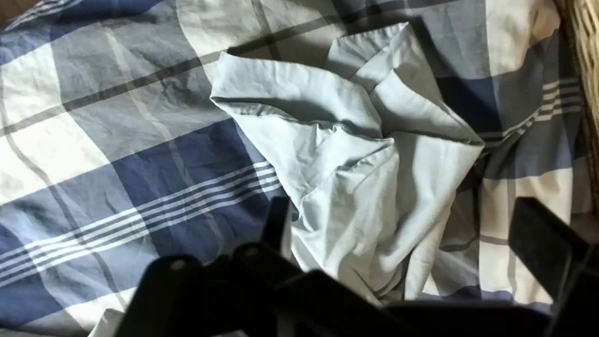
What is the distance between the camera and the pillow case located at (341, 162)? Roughly 415 mm from the viewpoint.
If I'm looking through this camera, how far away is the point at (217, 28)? Its depth is about 414 mm.
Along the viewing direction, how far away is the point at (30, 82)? It's about 470 mm away.
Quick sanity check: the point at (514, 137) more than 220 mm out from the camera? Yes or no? Yes
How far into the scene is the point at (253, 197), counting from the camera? Roughly 501 mm from the viewpoint.
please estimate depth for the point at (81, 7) Somewhere near 479 mm.
